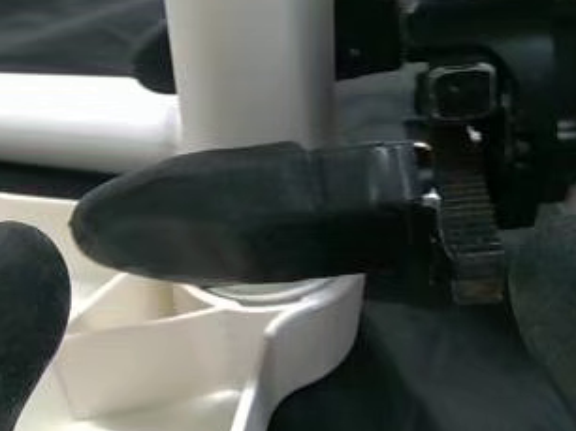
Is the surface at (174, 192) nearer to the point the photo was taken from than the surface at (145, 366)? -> Yes
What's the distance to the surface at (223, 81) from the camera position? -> ~172 mm
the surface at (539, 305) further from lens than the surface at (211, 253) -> No
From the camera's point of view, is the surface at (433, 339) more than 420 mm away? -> No
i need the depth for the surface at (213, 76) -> ~173 mm
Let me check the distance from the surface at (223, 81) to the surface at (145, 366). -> ~73 mm
